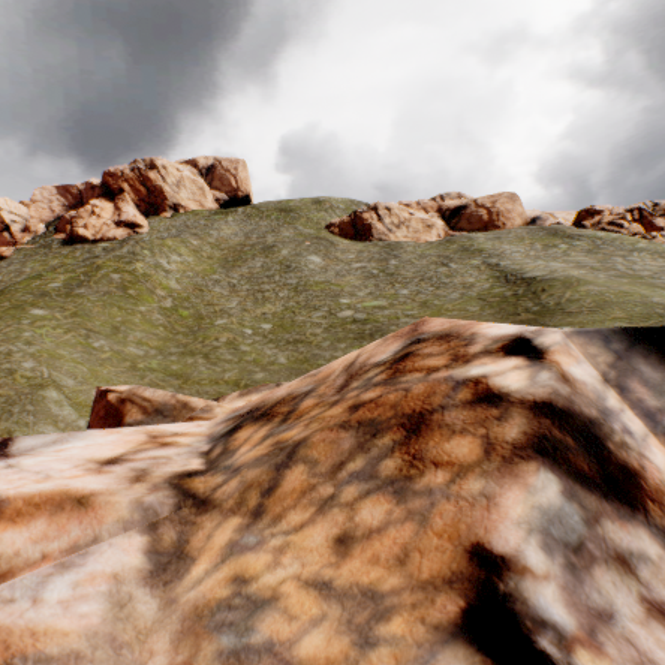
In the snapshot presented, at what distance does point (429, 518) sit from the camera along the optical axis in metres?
2.58

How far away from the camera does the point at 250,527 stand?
3060mm

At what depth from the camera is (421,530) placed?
2536 millimetres

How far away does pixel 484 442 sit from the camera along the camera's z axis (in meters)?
2.96

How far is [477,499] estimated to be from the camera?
259 centimetres

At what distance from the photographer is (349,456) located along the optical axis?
10.7 feet

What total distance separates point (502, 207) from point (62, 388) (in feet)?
180

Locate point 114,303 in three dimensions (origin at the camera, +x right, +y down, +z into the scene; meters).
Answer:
(-15.54, -2.10, 32.69)

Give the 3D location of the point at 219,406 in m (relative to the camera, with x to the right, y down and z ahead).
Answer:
(-3.36, 2.16, 13.83)

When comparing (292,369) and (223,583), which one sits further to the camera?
(292,369)

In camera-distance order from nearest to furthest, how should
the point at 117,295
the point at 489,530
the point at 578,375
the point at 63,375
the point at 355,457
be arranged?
1. the point at 489,530
2. the point at 355,457
3. the point at 578,375
4. the point at 63,375
5. the point at 117,295

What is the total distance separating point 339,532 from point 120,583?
1321 millimetres

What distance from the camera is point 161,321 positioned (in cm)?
3244

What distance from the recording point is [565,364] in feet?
11.5

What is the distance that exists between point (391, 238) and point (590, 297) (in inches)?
1444

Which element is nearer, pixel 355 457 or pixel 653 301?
pixel 355 457

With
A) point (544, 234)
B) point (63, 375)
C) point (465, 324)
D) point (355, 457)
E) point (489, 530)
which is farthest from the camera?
point (544, 234)

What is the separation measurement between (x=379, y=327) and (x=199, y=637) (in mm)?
28236

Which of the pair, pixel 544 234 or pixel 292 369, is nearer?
pixel 292 369

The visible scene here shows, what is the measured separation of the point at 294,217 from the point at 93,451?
73.9 m

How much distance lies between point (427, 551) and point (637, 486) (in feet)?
4.50

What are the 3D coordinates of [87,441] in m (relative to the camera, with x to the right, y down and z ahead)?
(-2.41, 1.06, 4.51)

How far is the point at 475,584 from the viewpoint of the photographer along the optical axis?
7.18 feet
